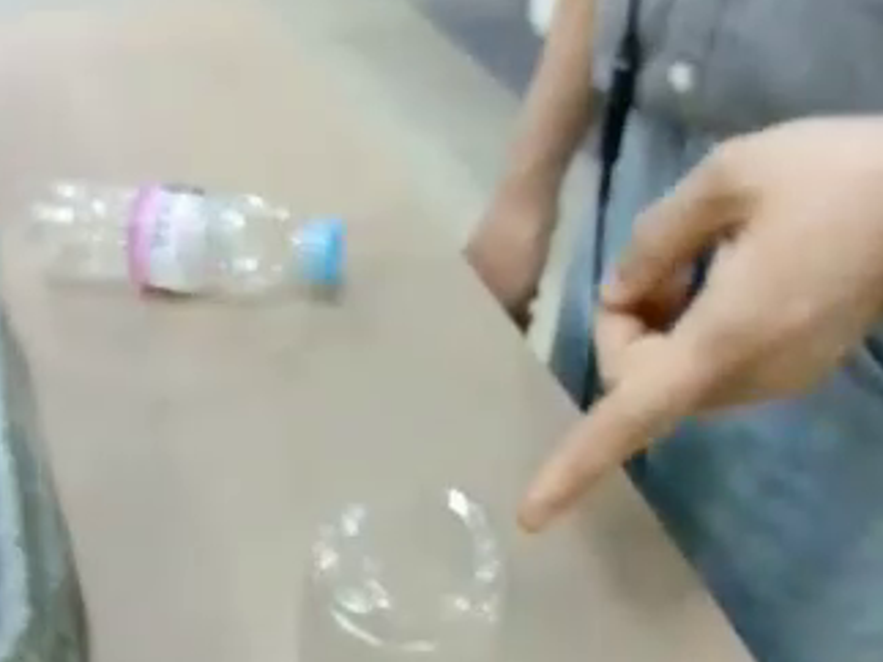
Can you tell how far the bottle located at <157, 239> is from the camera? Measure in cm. 50.7 centimeters
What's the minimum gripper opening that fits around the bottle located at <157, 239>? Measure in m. 0.055 meters
